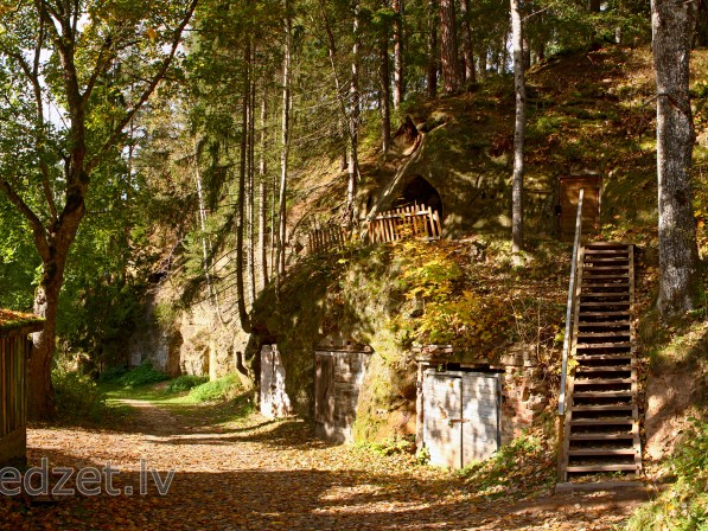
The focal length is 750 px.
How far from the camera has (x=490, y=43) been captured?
1347 inches

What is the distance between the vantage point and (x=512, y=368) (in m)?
13.7

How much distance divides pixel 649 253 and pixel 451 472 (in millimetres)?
6201

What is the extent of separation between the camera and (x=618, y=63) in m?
25.5

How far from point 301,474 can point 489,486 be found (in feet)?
13.0

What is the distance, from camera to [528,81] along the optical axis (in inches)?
1006

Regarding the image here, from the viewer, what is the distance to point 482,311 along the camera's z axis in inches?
579

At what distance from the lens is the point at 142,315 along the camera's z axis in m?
39.6

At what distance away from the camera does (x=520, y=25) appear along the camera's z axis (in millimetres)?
16735

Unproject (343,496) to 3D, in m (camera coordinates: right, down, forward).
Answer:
(-0.17, 3.80, 12.31)

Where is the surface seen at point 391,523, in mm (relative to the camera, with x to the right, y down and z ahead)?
(531, 3576, 10324)

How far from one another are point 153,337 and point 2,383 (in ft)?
91.9

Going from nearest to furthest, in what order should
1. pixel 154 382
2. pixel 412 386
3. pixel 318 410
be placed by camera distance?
pixel 412 386, pixel 318 410, pixel 154 382

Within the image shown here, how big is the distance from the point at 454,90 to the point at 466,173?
5559mm

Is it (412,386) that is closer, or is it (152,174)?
(412,386)

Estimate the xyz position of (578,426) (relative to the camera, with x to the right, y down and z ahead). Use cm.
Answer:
(353, 253, 1152)

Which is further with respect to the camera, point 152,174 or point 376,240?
point 152,174

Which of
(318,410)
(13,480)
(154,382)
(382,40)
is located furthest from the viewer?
(154,382)

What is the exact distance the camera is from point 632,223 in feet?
57.1

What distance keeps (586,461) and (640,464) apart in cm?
83

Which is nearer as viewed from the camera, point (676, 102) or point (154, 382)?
point (676, 102)

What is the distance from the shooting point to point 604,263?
1511 cm

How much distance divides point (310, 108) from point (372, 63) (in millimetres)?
3743
